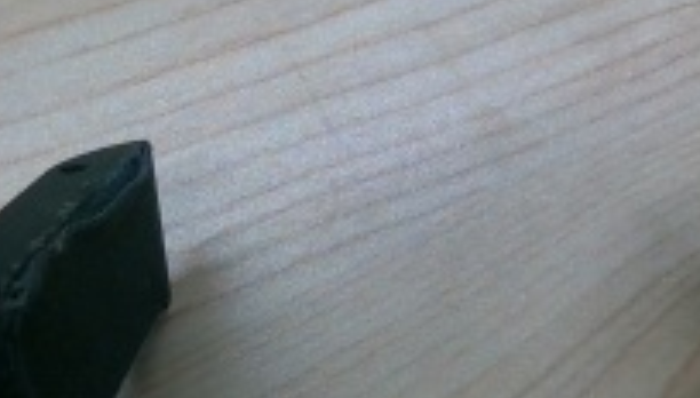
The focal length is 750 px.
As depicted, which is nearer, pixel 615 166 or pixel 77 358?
pixel 77 358

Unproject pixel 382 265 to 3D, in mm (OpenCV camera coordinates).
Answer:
(5, 9, 104)

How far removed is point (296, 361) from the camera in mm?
99

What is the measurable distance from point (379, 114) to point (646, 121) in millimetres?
41

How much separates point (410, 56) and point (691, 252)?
0.169ft

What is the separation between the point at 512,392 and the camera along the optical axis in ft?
0.313

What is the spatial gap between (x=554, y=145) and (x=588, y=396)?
0.037m

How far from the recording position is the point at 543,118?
11.2 centimetres

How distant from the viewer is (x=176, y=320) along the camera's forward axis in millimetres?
102

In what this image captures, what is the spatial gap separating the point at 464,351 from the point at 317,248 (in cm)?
2.5

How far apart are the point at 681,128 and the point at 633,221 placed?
0.018 meters

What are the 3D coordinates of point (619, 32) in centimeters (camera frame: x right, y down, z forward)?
(4.4, -2.7, 11.8)

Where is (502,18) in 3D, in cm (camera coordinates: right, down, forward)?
(2.5, -2.9, 12.0)

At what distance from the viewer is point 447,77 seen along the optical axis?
4.57 inches

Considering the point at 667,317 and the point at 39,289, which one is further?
the point at 667,317

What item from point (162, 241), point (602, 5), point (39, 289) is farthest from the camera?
point (602, 5)

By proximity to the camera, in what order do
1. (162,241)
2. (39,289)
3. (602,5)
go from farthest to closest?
1. (602,5)
2. (162,241)
3. (39,289)

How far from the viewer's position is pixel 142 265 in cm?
8.7

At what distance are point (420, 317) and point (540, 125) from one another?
0.116 ft

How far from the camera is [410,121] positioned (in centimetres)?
11.3

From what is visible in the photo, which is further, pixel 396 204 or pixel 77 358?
pixel 396 204

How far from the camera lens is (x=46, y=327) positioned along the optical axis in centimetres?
6.8

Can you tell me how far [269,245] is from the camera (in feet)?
0.348
